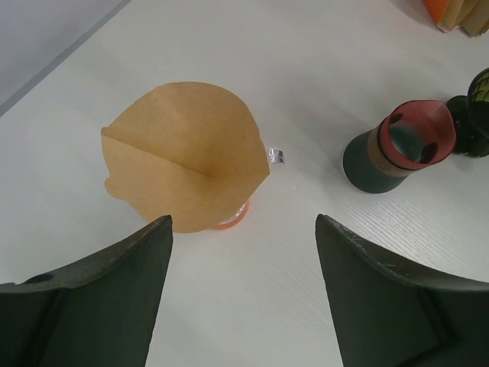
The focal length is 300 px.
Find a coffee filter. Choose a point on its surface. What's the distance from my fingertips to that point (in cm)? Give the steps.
Where the fingertips would meet: at (243, 221), depth ≈ 14.9 cm
Coffee filter: at (183, 157), depth ≈ 26.2 cm
Forward = object depth − fingertip depth = 26.2 − 14.9 = 11.3 cm
Right of the fingertips ≈ -5.4 cm
Down from the fingertips ≈ -4.3 cm
Total distance = √(forward² + right² + down²) = √(11.3² + (-5.4)² + (-4.3)²) = 13.2 cm
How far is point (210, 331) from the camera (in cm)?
39.6
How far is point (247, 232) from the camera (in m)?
0.420
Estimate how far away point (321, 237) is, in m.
0.139
